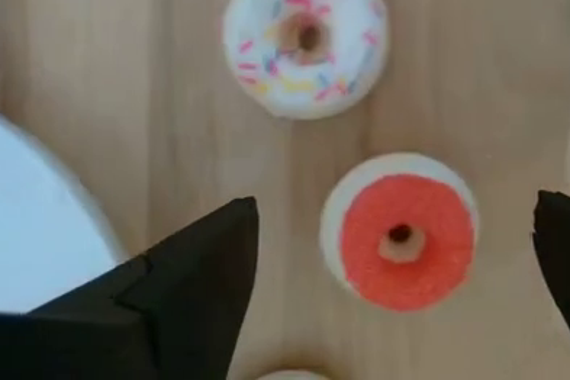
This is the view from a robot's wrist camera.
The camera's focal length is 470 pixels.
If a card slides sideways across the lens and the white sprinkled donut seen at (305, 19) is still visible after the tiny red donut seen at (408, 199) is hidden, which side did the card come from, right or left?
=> Right
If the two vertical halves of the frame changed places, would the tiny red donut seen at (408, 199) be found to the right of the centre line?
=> No
